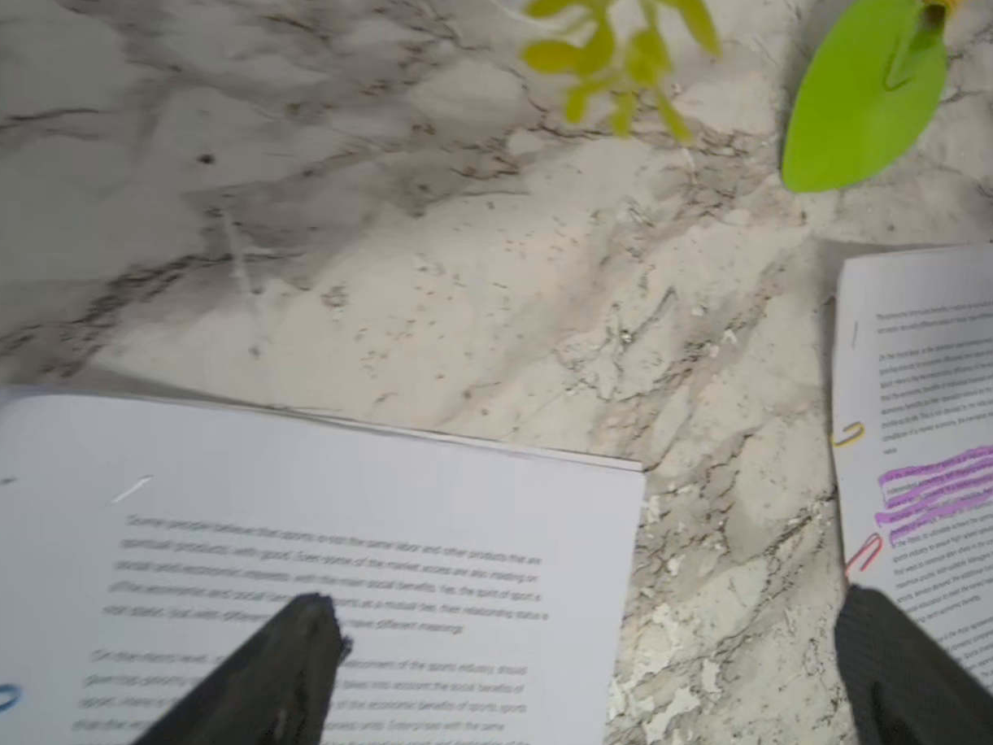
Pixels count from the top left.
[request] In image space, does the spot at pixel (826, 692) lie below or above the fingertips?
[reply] below
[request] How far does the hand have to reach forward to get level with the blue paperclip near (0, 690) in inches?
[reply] 1.3 in
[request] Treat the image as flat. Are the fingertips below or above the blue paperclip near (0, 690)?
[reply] above
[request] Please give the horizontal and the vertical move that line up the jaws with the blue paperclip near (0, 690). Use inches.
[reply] left 6.6 in and down 3.0 in
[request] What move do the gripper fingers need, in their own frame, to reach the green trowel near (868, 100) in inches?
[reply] right 5.4 in, up 2.1 in and forward 8.1 in
